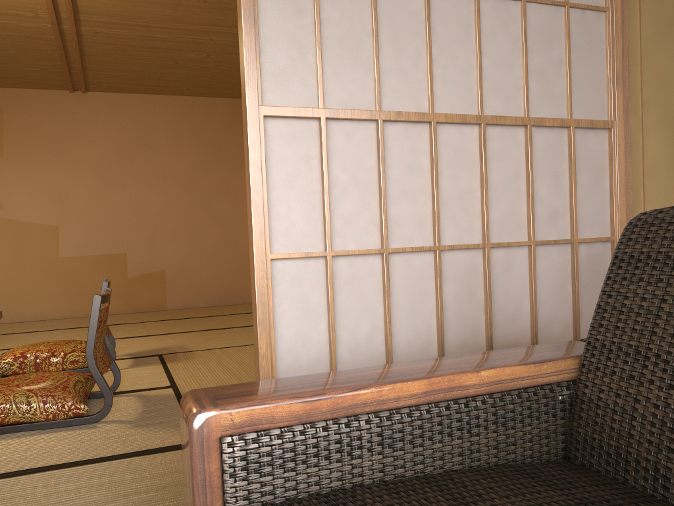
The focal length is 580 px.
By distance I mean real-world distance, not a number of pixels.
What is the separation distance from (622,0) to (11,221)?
20.8 ft

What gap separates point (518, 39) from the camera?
3181mm

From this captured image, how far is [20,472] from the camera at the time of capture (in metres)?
1.96

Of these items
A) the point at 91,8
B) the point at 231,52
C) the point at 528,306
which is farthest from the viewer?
the point at 231,52

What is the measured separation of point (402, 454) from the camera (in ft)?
2.73

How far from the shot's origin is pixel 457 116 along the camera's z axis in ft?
4.39

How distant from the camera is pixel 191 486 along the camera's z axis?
0.74 metres

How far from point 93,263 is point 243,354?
11.4 ft

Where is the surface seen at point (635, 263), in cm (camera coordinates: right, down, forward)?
(45, 0, 89)

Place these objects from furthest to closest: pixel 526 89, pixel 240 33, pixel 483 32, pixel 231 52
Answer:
pixel 231 52
pixel 483 32
pixel 526 89
pixel 240 33

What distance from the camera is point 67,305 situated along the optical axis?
6.46m

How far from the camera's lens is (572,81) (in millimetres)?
3342

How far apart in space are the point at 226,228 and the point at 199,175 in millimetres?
701

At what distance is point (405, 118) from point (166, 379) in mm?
2437

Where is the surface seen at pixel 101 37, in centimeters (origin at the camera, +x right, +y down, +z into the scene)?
(-196, -189, 486)

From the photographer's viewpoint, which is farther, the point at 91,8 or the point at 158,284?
the point at 158,284

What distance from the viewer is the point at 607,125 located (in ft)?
4.92

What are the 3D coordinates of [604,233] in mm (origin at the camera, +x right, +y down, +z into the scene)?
(1533, -178, 3343)

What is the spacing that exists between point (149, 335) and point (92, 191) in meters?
2.40

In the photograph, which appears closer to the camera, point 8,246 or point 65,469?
point 65,469

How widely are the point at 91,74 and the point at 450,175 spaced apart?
445 centimetres

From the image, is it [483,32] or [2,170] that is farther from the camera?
[2,170]

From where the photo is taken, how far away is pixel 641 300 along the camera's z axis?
852 millimetres
